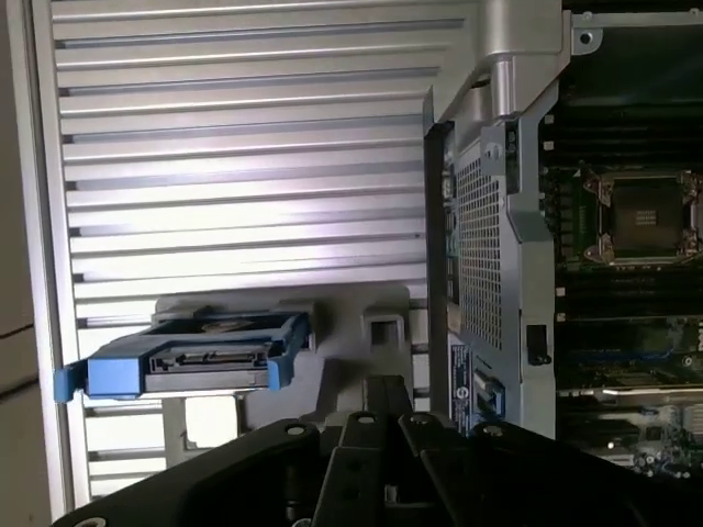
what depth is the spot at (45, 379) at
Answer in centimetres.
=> Estimated at 37.8 cm.
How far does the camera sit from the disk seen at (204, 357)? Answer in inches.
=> Around 8.9 in.
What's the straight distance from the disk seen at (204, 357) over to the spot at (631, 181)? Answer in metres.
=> Somewhere around 0.350 m.
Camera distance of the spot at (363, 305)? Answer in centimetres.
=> About 37.7 cm from the camera.
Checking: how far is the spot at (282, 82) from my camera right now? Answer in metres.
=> That's 0.371 m.
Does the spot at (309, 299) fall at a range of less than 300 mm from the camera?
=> No
